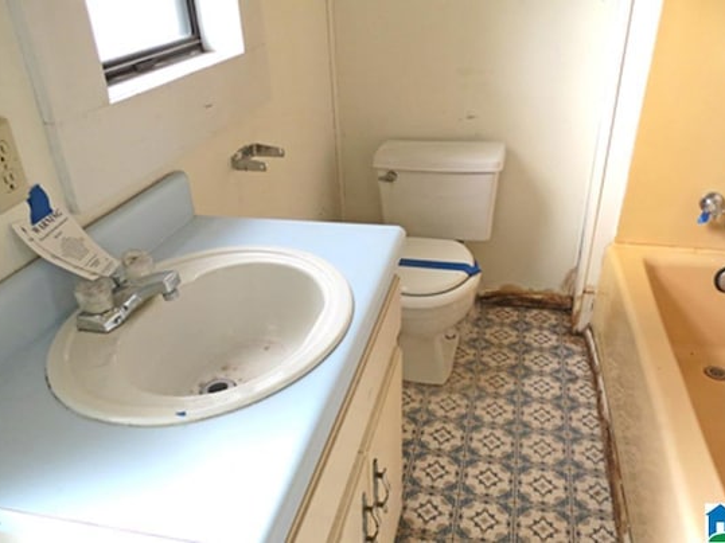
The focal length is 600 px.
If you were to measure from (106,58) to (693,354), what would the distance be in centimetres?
191

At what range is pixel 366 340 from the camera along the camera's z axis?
90cm

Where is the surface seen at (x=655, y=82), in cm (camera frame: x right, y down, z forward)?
(86, -56, 174)

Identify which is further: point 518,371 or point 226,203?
point 518,371

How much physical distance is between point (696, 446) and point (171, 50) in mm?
1370

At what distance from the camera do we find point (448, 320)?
6.22ft

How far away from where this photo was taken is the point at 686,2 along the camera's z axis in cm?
163

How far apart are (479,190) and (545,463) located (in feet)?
3.03

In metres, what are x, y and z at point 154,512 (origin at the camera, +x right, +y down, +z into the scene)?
(-0.21, 0.24, 0.61)

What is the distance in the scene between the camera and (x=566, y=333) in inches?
90.3

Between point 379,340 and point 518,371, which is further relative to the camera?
point 518,371

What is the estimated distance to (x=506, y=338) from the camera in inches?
90.2

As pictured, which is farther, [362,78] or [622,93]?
[362,78]

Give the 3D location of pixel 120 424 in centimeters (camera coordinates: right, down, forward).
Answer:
(-29, 18, 72)

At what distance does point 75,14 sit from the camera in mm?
906

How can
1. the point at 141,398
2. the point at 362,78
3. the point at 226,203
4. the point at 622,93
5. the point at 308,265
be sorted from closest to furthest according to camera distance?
1. the point at 141,398
2. the point at 308,265
3. the point at 226,203
4. the point at 622,93
5. the point at 362,78

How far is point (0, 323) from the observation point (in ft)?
2.72

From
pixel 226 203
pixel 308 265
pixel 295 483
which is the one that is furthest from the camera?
pixel 226 203

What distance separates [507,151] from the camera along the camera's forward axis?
2.19 m

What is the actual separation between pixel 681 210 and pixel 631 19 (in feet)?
2.01

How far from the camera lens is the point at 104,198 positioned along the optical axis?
1.00m

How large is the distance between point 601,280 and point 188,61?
4.90 ft

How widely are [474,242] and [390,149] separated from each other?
0.53 meters
